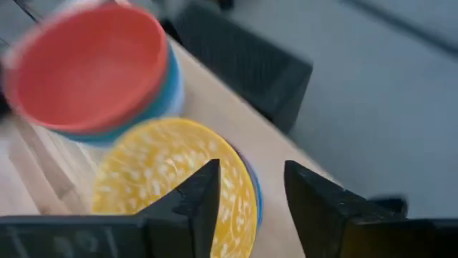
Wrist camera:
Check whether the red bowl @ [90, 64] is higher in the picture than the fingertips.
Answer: Yes.
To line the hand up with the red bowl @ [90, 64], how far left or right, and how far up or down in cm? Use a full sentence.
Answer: Aiming the tool tip at the red bowl without moving forward requires 17 cm left and 3 cm up.
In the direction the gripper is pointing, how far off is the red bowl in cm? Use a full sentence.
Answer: The approach-axis offset between the TCP and the red bowl is 17 cm.
